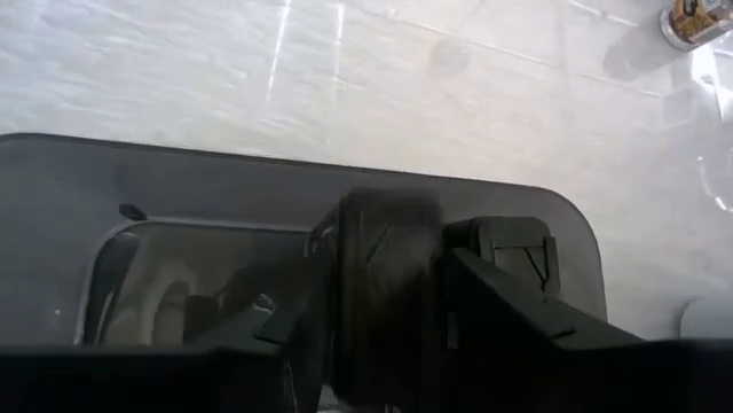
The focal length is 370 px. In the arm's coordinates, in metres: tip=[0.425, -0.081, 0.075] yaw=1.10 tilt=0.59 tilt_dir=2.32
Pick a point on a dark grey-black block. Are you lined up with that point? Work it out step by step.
Dark grey-black block: at (383, 271)
Spot straight below the gripper: (399, 269)
Offset right in the image ~ -0.009 m
Offset up in the image ~ -0.001 m
Image right, in the arm's axes = (cos(yaw), sin(yaw)) = (cos(1.10), sin(1.10)) = (0.454, 0.891)
Image up, in the arm's axes = (-sin(yaw), cos(yaw)) = (-0.891, 0.454)
Move = offset right * image right + offset up * image up = -0.009 * (0.454, 0.891) + (-0.001) * (-0.891, 0.454) = (-0.003, -0.008) m
Target = tip + move = (0.425, -0.081) + (-0.003, -0.008) = (0.422, -0.089) m
Distance to move = sqrt((-0.003)**2 + (-0.008)**2) = 0.009 m
Lined up (within 0.02 m)? 0.009 < 0.02, so yes
